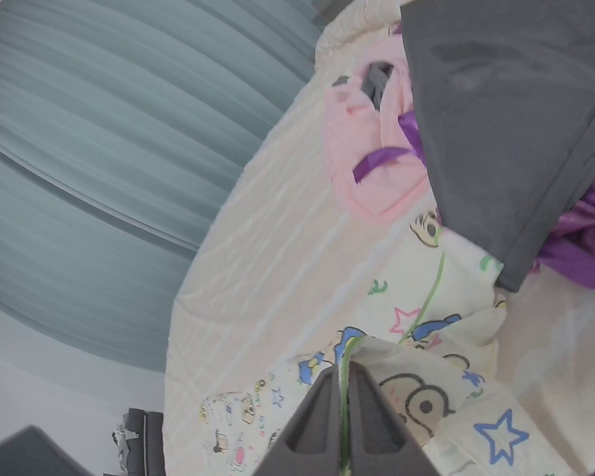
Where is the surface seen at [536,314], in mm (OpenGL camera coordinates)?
(134, -43, -79)

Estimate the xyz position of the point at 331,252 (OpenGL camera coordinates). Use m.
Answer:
(0.039, -0.017, -0.260)

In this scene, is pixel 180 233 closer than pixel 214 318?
No

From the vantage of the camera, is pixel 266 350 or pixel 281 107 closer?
pixel 266 350

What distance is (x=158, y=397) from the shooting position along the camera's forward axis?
174.7cm

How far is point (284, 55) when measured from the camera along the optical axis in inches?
43.32

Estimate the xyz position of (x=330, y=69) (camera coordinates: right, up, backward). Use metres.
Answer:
(0.092, 0.569, -0.659)

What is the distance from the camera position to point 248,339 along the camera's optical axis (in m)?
0.339

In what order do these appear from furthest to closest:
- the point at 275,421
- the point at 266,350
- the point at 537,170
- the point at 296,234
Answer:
the point at 296,234 > the point at 266,350 > the point at 275,421 > the point at 537,170

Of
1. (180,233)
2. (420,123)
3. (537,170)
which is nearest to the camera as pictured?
(537,170)

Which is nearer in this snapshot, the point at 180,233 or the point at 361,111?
the point at 361,111

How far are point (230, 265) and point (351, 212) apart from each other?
0.398 metres

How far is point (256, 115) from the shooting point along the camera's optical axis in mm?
1193

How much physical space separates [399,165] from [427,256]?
0.115 metres

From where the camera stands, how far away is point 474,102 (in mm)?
107

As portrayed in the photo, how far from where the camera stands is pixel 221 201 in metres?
1.377

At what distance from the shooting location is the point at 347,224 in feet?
0.852

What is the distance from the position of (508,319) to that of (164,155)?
147.6 cm

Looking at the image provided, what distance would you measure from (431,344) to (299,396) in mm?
161

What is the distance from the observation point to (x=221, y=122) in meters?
1.167

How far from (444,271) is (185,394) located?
707 mm

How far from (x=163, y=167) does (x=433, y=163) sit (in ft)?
4.637

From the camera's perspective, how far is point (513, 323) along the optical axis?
0.291ft
